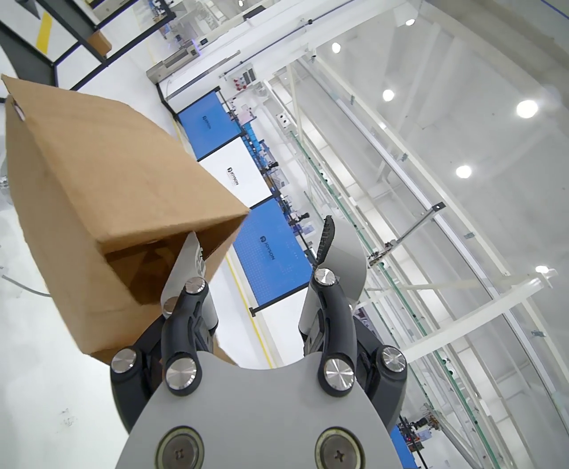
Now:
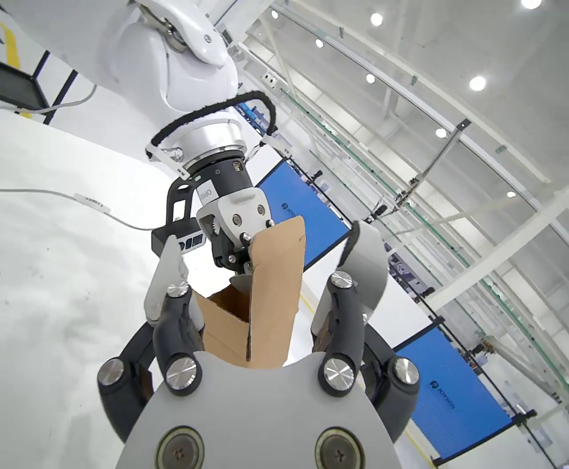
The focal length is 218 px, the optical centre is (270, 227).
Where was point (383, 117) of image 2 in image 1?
[376, 180]
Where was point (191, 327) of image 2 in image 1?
on the gripper
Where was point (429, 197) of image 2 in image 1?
[402, 262]
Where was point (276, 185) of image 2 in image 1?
[260, 217]
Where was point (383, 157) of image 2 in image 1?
[369, 215]
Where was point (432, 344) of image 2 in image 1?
hidden
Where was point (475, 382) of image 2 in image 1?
[408, 460]
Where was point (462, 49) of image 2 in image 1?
[454, 140]
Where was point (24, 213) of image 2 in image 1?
out of view
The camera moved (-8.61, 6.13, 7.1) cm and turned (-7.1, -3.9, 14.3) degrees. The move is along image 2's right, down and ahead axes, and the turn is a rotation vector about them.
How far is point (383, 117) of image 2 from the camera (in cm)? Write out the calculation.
In image 1: (376, 180)
Lens distortion: too large to triangulate
Estimated depth ≈ 439.9 cm
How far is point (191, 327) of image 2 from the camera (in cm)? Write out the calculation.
In image 1: it moves with the camera, so can't triangulate
Estimated depth ≈ 8.2 cm
